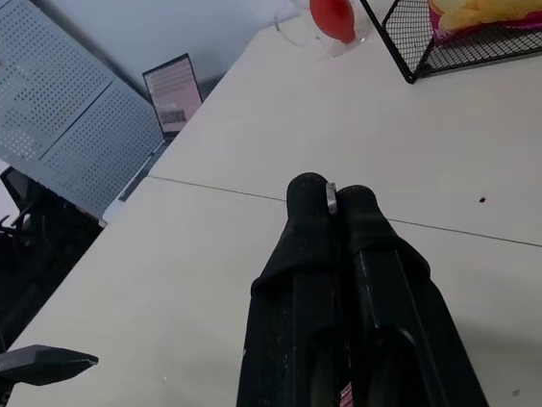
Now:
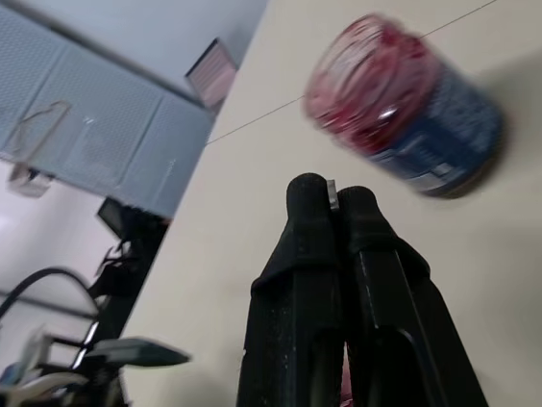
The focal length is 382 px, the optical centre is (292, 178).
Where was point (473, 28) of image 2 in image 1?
[444, 249]
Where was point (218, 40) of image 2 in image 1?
[188, 56]
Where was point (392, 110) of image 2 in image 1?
out of view
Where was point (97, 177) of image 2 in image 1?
[13, 147]
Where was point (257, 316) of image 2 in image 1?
on the gripper
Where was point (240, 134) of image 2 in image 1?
[187, 192]
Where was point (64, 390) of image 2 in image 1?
out of view
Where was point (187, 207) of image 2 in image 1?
[109, 244]
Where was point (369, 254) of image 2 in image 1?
on the gripper
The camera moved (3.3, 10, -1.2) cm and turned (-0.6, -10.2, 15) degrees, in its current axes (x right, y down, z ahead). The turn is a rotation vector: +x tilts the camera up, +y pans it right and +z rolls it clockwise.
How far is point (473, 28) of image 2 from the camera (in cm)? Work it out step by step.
Same point in image 1: (444, 249)
Lens distortion: small
Without the rotation = (444, 249) rotated by (0.6, 10.2, -15) degrees = (543, 196)
Parallax in y = 196 - 28 = 168 px
Pixels from centre = 196 - 178 = 18 px
Depth = (focal length × move down - pixels from centre × move ahead) / parallax = (382 × 10 - 18 × (-1.2)) / 168 = (3820 - (-21.6)) / 168 = 3841.6 / 168 = 22.9 cm
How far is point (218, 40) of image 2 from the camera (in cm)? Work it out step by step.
Same point in image 1: (188, 56)
Lens distortion: small
Without the rotation = (188, 56) rotated by (0.6, 10.2, -15) degrees = (230, 78)
Parallax in y = 78 - 40 = 38 px
Pixels from centre = 78 - 178 = -100 px
Depth = (focal length × move down - pixels from centre × move ahead) / parallax = (382 × 10 - (-100) × (-1.2)) / 38 = (3820 - 120) / 38 = 3700 / 38 = 97.4 cm
